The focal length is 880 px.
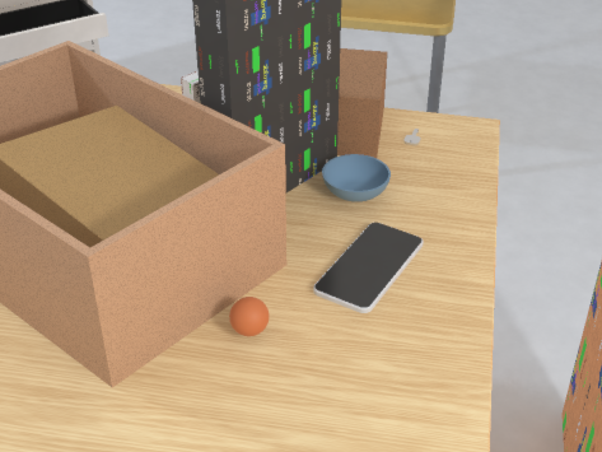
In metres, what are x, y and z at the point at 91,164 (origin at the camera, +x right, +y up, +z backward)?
(-0.235, 0.069, -1.006)

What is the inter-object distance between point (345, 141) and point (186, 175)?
0.997 feet

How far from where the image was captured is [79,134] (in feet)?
3.45

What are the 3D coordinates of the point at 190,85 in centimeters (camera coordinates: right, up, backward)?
(-15.4, 19.5, -123.9)

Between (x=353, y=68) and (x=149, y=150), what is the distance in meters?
0.36

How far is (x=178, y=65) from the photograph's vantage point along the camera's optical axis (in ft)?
9.51

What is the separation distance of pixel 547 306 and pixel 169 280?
4.152 feet

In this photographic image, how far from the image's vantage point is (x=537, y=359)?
1827 millimetres

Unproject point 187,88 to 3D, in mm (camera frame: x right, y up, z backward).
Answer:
(-158, 193, -1247)

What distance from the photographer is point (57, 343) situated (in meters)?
0.95

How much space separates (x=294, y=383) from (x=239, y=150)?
10.74 inches

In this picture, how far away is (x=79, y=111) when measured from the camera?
121.0 centimetres

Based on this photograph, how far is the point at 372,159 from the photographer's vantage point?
47.08 inches

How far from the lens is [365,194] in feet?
3.72

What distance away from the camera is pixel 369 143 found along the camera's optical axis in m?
1.24

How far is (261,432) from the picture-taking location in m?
0.86
